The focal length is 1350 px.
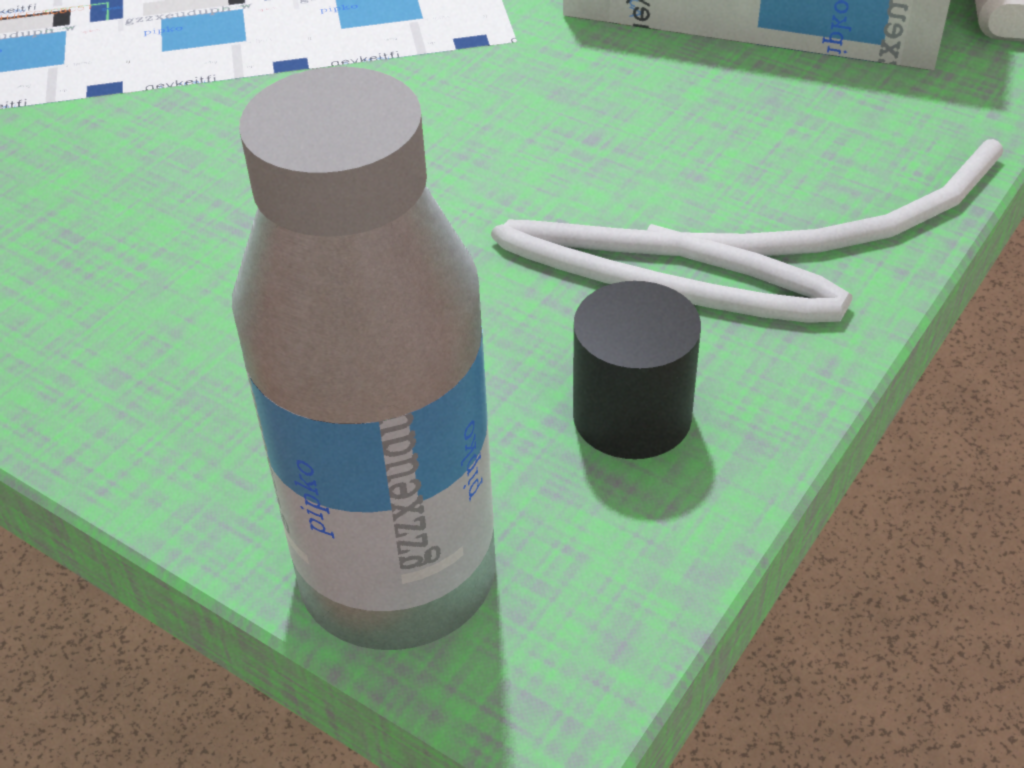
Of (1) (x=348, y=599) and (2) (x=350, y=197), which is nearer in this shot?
(2) (x=350, y=197)

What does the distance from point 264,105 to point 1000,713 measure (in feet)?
3.07

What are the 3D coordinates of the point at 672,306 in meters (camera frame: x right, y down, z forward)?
(0.038, -0.019, 0.323)

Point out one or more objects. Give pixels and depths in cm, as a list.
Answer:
- cylinder (635, 368): 30.9 cm

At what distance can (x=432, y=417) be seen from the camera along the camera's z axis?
0.816 ft

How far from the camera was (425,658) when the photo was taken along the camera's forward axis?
29.4 cm

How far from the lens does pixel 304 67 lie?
0.46 metres

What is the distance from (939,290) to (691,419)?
0.286 ft

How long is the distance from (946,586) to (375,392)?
952 mm

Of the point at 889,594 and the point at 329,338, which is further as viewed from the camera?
the point at 889,594

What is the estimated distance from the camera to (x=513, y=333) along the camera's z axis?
1.195 feet

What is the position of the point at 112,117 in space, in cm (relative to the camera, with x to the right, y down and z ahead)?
(-13.0, -8.7, 44.0)

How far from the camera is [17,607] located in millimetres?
1107

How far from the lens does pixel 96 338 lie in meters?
0.37

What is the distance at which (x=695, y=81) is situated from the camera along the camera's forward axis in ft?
1.46

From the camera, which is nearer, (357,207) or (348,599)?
(357,207)

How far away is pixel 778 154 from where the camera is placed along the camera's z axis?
0.42 meters
